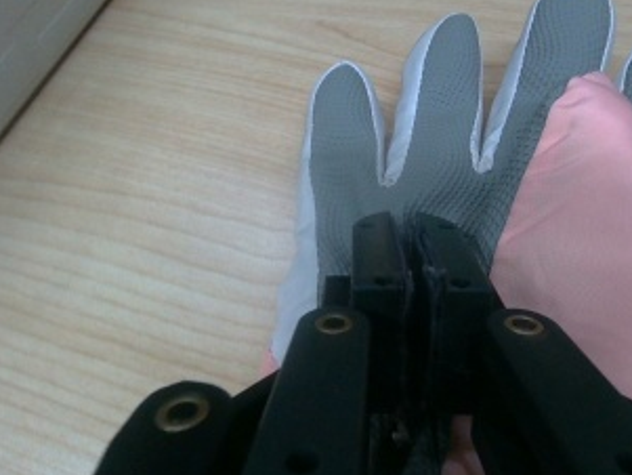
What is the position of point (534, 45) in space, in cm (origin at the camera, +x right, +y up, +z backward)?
(6.1, 5.4, -12.2)

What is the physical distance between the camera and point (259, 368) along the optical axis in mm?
123

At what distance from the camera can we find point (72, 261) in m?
0.162

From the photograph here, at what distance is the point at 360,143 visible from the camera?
133 mm

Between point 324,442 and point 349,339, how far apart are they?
0.77 inches

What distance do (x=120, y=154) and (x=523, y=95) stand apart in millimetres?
145

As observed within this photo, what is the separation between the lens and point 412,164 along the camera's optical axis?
0.411ft

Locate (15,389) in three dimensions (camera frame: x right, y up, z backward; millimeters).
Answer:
(-89, -45, -144)

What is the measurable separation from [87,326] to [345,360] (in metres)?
0.115

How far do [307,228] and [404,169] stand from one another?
0.031 metres

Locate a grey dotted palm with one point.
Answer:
[437,139]

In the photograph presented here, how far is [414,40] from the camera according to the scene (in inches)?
7.05

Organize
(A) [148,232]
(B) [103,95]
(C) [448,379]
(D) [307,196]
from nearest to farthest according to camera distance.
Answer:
(C) [448,379]
(D) [307,196]
(A) [148,232]
(B) [103,95]

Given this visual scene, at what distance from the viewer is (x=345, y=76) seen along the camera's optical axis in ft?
0.469

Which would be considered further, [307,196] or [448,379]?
[307,196]

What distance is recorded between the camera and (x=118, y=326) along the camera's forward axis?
147 mm

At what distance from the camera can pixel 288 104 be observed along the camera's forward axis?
176 millimetres

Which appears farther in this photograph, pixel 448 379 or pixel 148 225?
pixel 148 225
